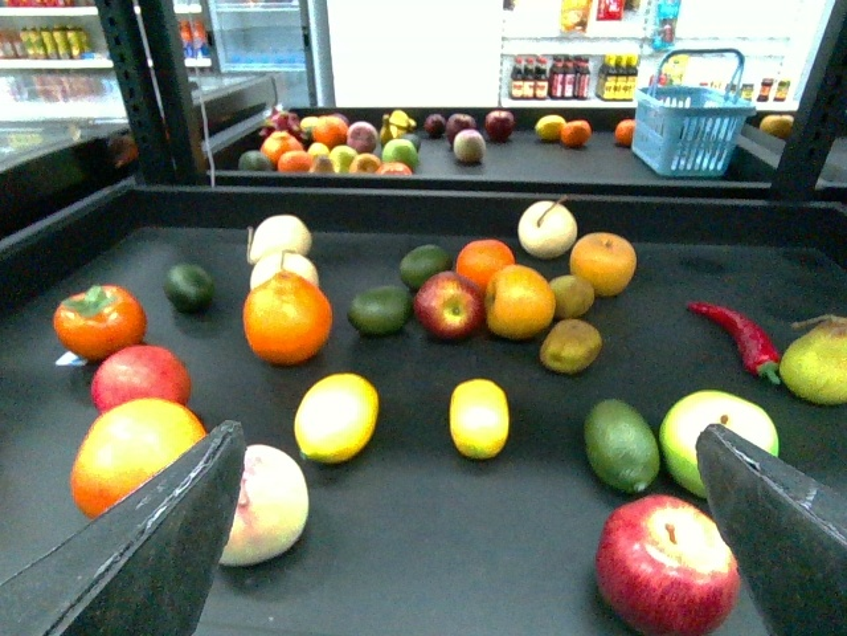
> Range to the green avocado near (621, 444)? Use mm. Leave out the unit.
442
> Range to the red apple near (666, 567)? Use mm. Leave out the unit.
312
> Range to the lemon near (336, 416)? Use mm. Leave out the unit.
470
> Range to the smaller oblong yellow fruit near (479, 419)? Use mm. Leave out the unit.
475
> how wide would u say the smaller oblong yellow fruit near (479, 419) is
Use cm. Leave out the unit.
5.7
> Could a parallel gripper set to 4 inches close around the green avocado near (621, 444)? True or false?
True
